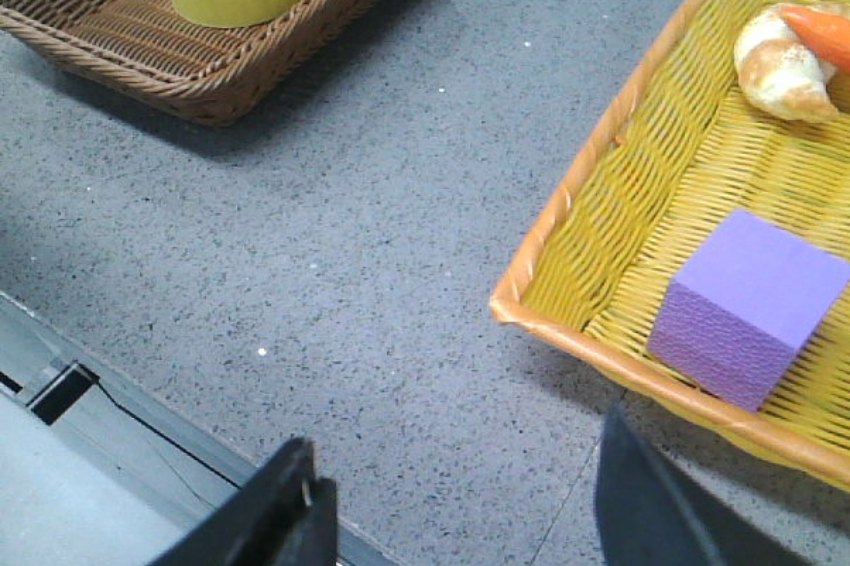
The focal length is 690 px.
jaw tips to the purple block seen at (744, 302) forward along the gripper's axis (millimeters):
184
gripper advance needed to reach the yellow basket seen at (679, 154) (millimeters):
337
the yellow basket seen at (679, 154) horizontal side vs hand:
right
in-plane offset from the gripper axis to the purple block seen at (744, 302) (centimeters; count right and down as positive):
(12.4, 3.9)
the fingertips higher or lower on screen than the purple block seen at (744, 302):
lower
